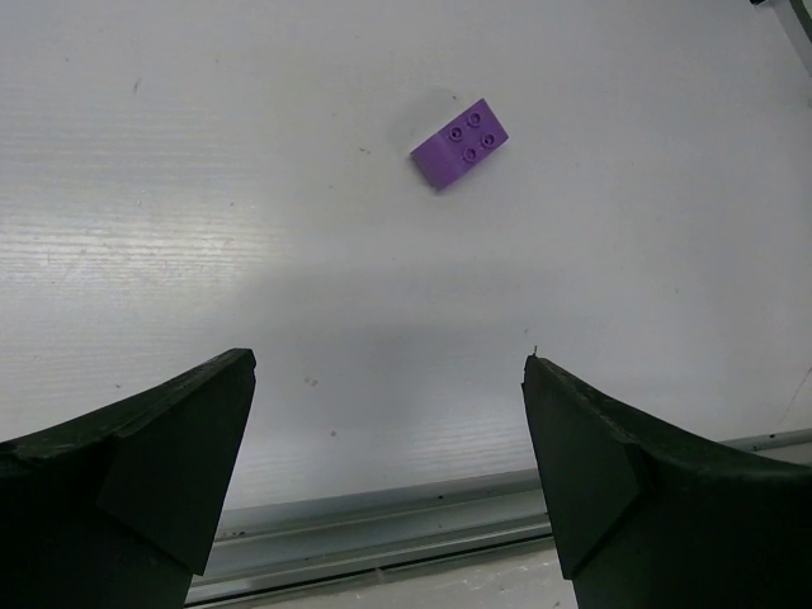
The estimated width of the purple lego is 0.031 m.
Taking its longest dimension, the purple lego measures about 0.059 m.
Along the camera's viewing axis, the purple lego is 0.318 m out.
